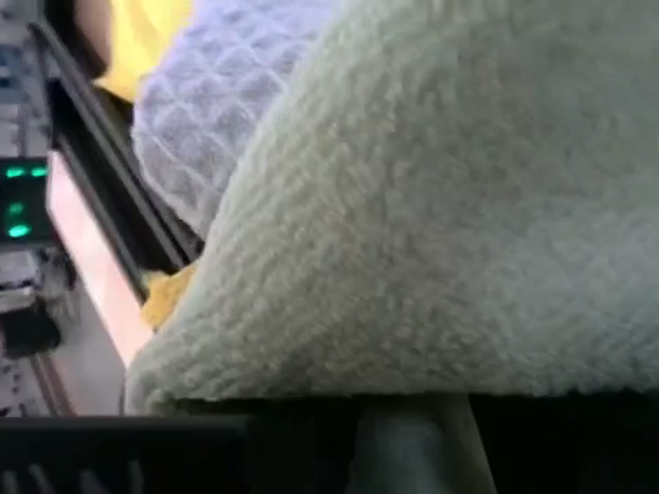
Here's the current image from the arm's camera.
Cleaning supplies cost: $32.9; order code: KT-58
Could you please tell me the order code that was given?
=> KT-58
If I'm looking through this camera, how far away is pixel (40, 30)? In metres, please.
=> 0.3m
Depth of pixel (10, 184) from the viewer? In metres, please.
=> 2.6m
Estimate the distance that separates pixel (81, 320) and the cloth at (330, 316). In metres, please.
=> 3.4m
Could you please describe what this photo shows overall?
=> A close-up view is mostly filled by a fluffy, pale grey-green cloth, with a lavender waffle-textured cloth and something yellow behind it. Black parts run along the bottom edge, and a blurry, cluttered background with a dark panel showing green lights is visible at the left.
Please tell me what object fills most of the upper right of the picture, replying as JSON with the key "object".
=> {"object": "fleecy cloth"}
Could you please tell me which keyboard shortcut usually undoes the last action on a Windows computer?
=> Ctrl+Z
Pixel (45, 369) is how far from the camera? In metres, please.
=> 3.7m
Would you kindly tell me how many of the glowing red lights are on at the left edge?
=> The glowing lights at the left edge are green, not red.
